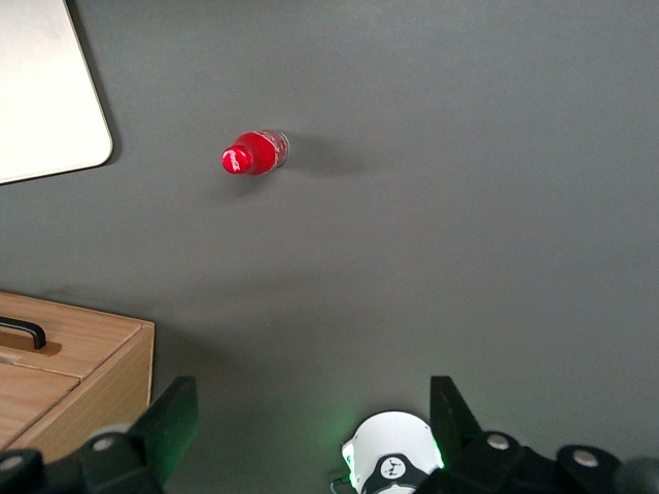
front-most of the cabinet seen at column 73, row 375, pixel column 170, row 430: Pixel column 170, row 430
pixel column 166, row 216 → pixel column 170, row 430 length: 0.55 m
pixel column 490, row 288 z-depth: 0.63 m
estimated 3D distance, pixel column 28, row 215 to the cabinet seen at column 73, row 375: 0.29 m
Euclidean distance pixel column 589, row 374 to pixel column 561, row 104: 0.45 m
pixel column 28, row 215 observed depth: 0.62 m
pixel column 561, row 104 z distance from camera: 0.55 m
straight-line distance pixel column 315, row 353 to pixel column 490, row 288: 0.31 m
